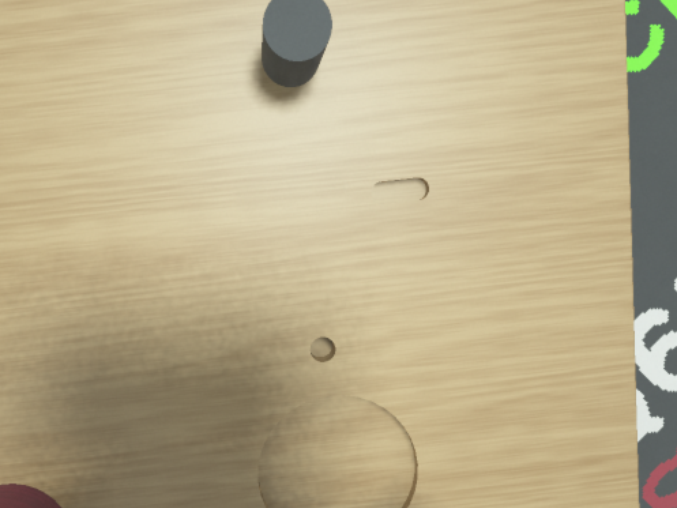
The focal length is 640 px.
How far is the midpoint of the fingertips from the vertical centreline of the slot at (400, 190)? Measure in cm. 7.5
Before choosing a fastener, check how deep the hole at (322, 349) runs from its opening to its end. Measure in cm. 0.7
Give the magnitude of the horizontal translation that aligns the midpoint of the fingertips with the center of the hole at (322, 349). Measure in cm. 2.9
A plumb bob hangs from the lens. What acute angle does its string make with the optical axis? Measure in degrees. 8
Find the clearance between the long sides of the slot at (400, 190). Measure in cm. 0.6
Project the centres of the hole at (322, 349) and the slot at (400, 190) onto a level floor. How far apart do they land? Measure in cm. 4.7
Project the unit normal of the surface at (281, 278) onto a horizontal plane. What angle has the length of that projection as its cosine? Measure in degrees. 90
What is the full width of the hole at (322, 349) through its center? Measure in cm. 0.7
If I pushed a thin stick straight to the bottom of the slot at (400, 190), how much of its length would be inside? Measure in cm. 0.3
